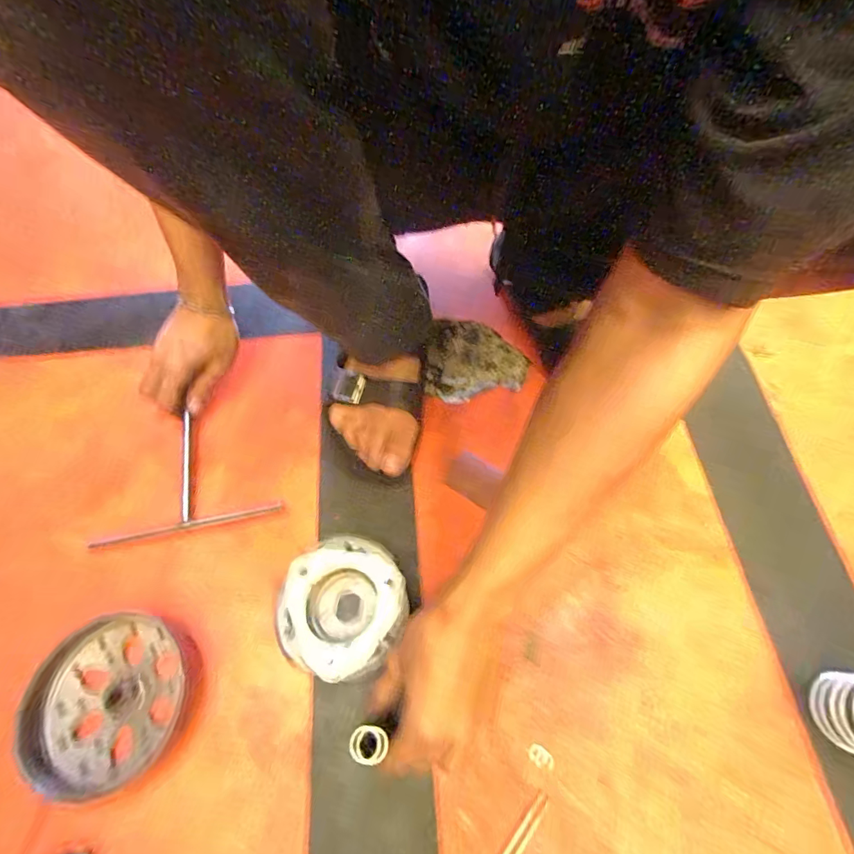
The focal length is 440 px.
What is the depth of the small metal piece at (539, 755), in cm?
36.2
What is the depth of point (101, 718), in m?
0.355
